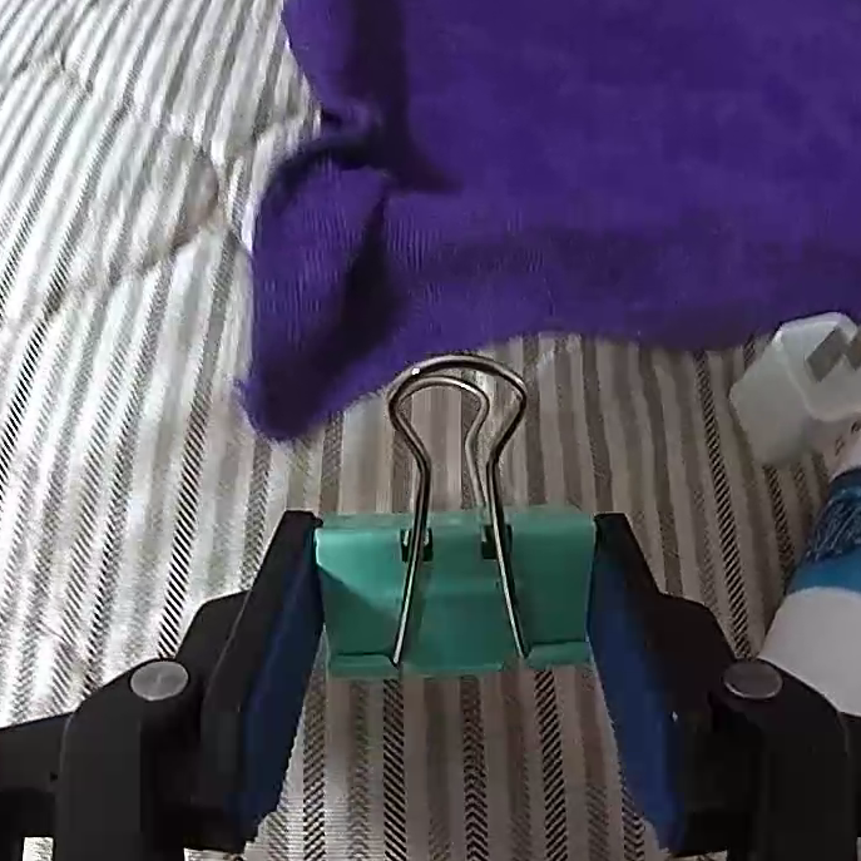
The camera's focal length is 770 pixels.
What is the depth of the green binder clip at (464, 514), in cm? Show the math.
True span ≈ 3.9 cm
Edges: (325, 520), (575, 510)
Span in pixels = √((575 - 325)² + (520 - 510)²) = 250 px
Depth = focal length × true span / span in pixels = 770 × 3.9 / 250 = 12.0 cm
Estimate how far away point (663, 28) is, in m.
0.27
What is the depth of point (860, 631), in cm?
13.0
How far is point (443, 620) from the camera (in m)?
0.11
